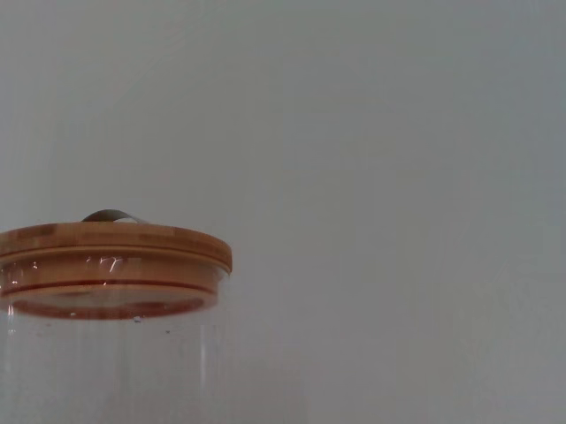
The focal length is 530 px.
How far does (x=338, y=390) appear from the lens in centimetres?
43.1

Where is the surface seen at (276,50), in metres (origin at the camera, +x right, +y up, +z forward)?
(-0.012, 0.150, 0.494)

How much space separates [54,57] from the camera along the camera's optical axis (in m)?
0.533

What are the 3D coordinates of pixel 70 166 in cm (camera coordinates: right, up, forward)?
(-20.7, 4.5, 51.1)

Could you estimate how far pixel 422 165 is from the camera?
0.451 meters

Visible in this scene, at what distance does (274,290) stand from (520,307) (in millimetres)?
195

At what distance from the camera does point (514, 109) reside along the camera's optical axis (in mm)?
446

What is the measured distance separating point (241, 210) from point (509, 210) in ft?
0.729

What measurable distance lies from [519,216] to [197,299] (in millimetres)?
263

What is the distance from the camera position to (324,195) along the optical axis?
46.1 centimetres

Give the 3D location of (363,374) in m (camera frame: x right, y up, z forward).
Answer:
(0.059, -0.128, 0.430)

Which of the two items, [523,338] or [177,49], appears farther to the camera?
[177,49]

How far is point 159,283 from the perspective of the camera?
0.296 m

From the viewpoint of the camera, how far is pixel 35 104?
52.8 centimetres

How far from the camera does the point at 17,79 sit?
0.536m

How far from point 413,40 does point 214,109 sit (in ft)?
0.616

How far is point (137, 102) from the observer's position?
1.673 feet

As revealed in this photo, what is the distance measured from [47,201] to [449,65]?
38.6 centimetres

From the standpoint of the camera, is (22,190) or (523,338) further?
(22,190)

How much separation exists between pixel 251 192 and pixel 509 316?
0.233 metres
